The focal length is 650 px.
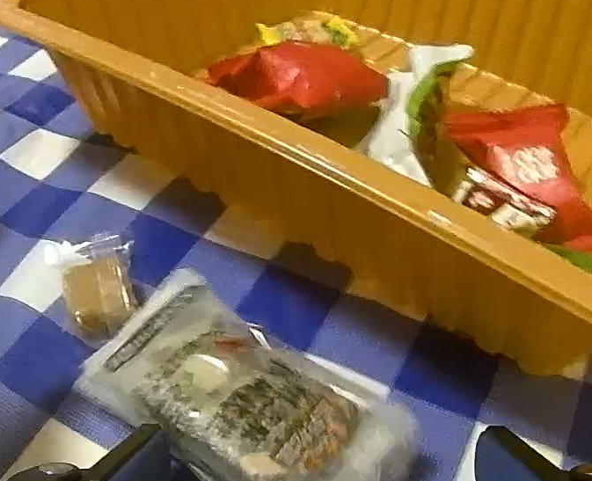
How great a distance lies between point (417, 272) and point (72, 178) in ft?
0.49

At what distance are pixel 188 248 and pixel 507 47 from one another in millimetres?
191

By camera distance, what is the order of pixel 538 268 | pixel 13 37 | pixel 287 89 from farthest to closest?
pixel 13 37 > pixel 287 89 > pixel 538 268

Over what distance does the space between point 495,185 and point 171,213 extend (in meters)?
0.12

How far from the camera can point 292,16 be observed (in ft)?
1.18

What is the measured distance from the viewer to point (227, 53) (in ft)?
1.08

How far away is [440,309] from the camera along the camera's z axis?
0.20 metres

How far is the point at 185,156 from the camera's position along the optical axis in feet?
0.77

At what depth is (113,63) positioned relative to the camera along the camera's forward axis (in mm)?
195

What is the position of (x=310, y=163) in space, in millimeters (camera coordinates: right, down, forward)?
(3, -19, 160)

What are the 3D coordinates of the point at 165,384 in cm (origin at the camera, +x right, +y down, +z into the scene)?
(-3.4, 3.7, 16.5)

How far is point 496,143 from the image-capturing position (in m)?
0.23

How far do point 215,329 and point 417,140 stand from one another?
0.345 ft

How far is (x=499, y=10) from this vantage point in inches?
11.99

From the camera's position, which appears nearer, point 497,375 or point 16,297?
point 497,375

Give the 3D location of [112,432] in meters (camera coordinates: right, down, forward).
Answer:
(-0.052, 0.053, 0.175)

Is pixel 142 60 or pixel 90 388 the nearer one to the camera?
pixel 90 388

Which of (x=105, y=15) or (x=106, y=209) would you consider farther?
(x=105, y=15)

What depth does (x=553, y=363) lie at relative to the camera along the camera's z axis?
7.12 inches

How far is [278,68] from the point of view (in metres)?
0.27

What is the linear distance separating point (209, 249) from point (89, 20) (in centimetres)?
12.2

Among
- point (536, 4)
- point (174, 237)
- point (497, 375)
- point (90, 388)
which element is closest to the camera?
point (90, 388)
